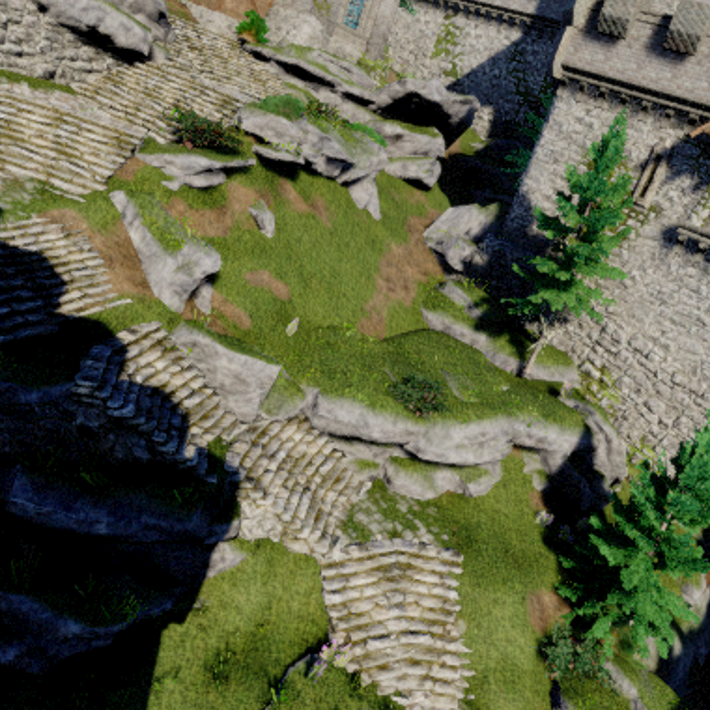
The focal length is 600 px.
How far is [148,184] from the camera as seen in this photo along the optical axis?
64.5 feet

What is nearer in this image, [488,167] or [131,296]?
[131,296]

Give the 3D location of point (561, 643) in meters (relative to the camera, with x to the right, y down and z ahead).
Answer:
(5.92, 8.11, 16.84)

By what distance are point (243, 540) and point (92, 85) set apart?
57.6 ft

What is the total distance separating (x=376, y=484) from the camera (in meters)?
20.1

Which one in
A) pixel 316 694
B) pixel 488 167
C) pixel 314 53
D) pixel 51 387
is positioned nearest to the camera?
pixel 51 387

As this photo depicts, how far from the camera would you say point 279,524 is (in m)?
16.7

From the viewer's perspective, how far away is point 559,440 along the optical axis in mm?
20894

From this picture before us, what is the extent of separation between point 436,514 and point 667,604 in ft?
24.8

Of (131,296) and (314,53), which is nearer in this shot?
(131,296)

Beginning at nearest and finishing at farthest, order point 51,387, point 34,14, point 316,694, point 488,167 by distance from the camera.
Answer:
point 51,387 → point 316,694 → point 34,14 → point 488,167

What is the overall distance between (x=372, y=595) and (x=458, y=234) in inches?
713

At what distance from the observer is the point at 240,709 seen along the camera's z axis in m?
14.5

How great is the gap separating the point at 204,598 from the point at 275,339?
799 cm

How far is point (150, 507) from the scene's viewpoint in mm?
14668

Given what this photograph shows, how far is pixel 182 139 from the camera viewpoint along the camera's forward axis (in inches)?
851

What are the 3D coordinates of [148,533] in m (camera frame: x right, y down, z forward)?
(-4.56, 4.00, 14.76)

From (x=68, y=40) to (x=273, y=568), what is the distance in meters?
19.2

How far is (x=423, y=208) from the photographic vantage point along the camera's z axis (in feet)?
106

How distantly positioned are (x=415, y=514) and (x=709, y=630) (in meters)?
12.1

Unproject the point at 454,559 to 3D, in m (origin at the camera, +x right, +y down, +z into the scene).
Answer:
(3.07, 6.00, 17.90)

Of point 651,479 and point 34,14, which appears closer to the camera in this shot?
point 651,479

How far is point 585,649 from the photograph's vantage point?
17.0 m
